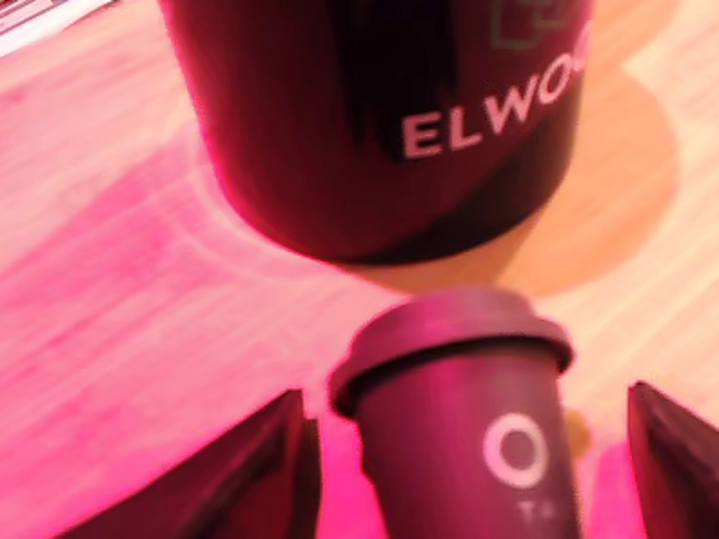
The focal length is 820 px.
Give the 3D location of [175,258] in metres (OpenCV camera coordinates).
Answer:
(-0.036, -0.002, 0.165)

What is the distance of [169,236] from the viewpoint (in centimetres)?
16.9

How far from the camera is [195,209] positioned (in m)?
0.173

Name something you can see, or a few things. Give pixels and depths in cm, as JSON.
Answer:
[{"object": "capsule", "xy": [471, 487], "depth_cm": 9.9}]

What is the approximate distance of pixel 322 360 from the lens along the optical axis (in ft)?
0.484

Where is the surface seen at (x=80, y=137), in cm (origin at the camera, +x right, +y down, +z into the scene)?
(-6.2, -3.0, 19.0)

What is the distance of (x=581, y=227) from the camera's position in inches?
6.30

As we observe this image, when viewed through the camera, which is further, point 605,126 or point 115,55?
point 115,55

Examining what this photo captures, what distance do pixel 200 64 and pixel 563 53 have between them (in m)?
0.061

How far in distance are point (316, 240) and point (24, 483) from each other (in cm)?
6.3

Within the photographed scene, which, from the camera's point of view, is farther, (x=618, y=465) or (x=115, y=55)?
(x=115, y=55)

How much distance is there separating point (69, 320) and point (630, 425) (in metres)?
0.102

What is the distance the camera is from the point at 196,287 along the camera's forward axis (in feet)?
0.526

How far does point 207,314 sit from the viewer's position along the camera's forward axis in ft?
0.512

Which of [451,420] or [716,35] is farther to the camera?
[716,35]

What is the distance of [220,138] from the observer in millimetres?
152

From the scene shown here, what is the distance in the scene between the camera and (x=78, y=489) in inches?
5.43

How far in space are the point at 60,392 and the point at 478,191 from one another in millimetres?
81
